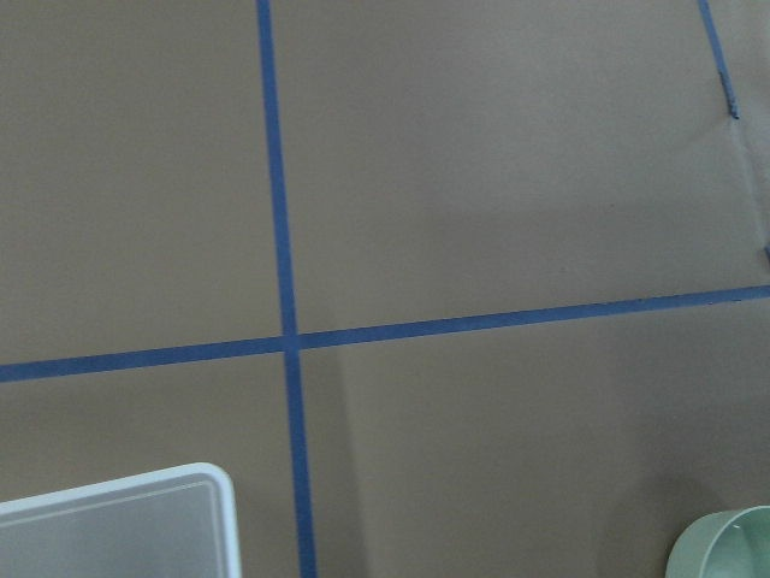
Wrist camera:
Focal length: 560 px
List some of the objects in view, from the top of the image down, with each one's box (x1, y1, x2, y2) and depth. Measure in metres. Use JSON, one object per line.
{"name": "white plastic tray", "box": [0, 464, 241, 578], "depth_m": 0.324}
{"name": "light green cup", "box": [665, 506, 770, 578], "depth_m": 0.396}

